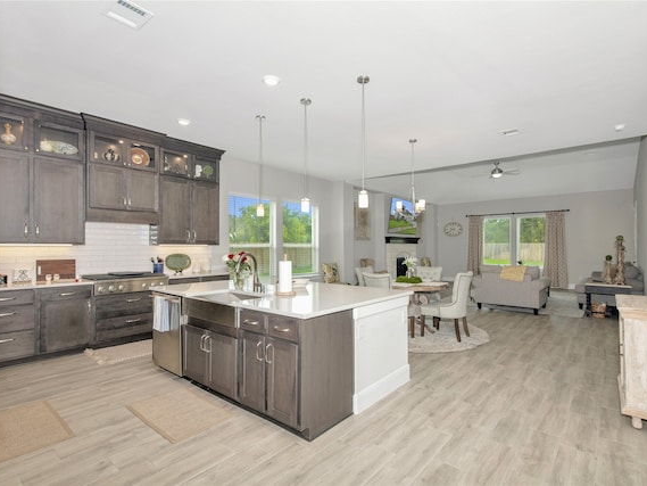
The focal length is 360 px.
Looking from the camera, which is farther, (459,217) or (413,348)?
(459,217)

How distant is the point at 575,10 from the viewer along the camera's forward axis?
2.37 metres

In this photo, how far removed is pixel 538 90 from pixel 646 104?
146 cm

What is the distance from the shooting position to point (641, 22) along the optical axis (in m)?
2.49

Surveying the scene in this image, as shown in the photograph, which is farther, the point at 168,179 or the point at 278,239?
the point at 278,239

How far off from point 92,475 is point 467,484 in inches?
87.1

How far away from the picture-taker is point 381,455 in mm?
2328

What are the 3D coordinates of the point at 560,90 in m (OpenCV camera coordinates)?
(2.38, -1.53, 3.56)

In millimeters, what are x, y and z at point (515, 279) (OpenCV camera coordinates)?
(3644, 689, 6718)

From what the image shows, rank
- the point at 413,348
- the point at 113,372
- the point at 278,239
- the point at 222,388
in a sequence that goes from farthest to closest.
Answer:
1. the point at 278,239
2. the point at 413,348
3. the point at 113,372
4. the point at 222,388

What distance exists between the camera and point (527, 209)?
1075cm

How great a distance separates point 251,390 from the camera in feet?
9.37

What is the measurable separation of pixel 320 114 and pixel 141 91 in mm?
1893

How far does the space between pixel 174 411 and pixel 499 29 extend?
12.7ft

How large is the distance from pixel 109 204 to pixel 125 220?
286 millimetres

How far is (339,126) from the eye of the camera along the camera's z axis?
184 inches

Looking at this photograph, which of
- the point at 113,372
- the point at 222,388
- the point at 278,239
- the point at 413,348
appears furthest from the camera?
the point at 278,239

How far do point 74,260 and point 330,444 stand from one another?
4.26 metres

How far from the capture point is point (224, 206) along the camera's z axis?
635 centimetres

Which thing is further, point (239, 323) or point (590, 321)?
point (590, 321)

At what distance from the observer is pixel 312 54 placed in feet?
9.67

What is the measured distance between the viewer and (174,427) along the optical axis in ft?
8.92

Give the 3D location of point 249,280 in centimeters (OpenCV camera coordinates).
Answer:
(-76, 39, 373)
